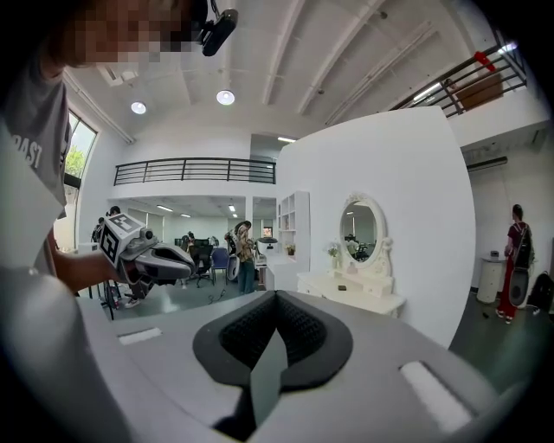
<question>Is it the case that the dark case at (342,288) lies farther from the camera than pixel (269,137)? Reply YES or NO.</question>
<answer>NO.</answer>
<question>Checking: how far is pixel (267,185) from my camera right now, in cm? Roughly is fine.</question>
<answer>401 cm.</answer>
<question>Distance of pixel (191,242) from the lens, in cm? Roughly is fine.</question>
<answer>245 cm.</answer>
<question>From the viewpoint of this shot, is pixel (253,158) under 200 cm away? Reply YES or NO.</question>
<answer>NO.</answer>
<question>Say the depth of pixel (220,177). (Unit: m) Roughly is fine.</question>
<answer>3.79 m.</answer>
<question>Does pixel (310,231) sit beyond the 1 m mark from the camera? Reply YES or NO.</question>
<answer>YES.</answer>
